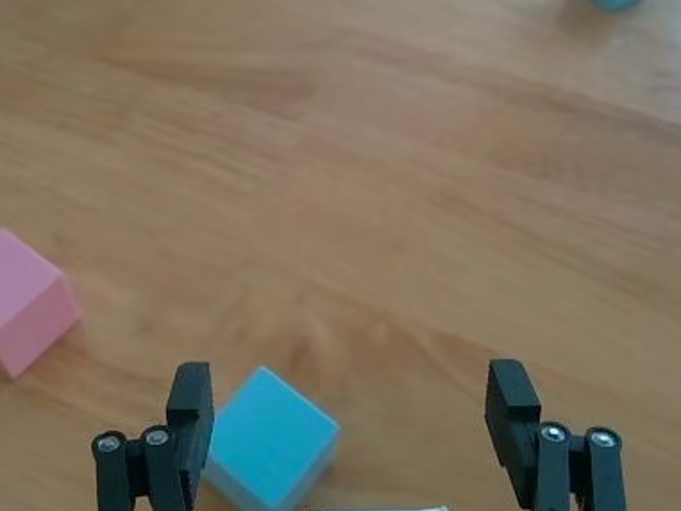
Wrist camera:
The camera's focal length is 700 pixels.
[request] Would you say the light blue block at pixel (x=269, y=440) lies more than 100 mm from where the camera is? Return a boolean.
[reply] true
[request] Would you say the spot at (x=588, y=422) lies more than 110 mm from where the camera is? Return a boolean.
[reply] true
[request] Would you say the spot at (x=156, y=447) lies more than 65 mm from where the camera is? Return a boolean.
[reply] true
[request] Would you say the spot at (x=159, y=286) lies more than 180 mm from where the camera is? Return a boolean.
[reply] true
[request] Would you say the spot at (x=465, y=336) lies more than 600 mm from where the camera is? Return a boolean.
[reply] false
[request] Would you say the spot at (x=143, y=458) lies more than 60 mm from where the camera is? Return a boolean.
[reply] true
